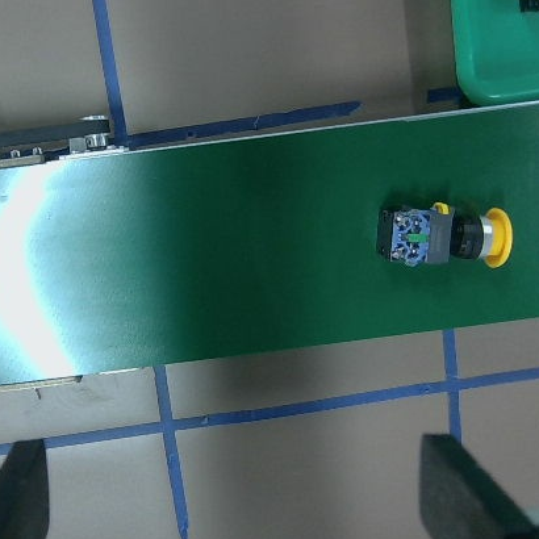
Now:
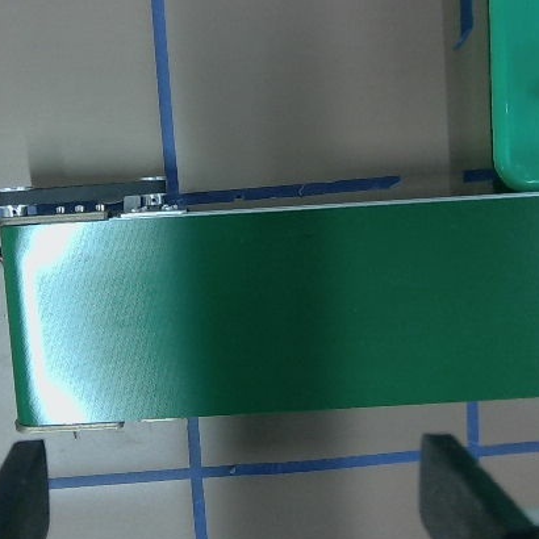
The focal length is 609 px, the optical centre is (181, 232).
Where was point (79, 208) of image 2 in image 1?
[15, 153]
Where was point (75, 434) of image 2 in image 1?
[39, 394]
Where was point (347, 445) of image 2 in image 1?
[324, 385]
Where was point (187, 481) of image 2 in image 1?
[159, 435]
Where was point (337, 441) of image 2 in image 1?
[312, 382]
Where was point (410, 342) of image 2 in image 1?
[377, 271]
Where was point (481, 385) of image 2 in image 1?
[454, 312]
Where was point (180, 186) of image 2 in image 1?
[128, 126]
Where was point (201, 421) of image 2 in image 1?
[168, 370]
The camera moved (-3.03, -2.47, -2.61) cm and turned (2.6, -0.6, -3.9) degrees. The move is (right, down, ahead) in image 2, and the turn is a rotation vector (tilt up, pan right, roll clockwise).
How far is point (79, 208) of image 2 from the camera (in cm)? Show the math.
Match in image 1: (15, 153)
Lens distortion: small
Without the rotation = (15, 153) rotated by (-2.6, 0.6, 3.9) degrees = (27, 170)
Disparity in x = 27 - 79 = -52 px
Pixels from centre = 27 - 181 = -154 px
Depth = (focal length × move right - pixels from centre × move ahead) / disparity = (609 × (-3.03) - (-154) × (-2.61)) / (-52) = (-1845.27 - 401.94) / (-52) = -2247.21 / (-52) = 43.2 cm
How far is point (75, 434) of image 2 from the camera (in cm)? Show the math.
Match in image 1: (39, 394)
Lens distortion: small
Without the rotation = (39, 394) rotated by (-2.6, 0.6, 3.9) degrees = (32, 414)
Disparity in x = 32 - 75 = -43 px
Pixels from centre = 32 - 181 = -149 px
Depth = (focal length × move right - pixels from centre × move ahead) / disparity = (609 × (-3.03) - (-149) × (-2.61)) / (-43) = (-1845.27 - 388.89) / (-43) = -2234.16 / (-43) = 52.0 cm
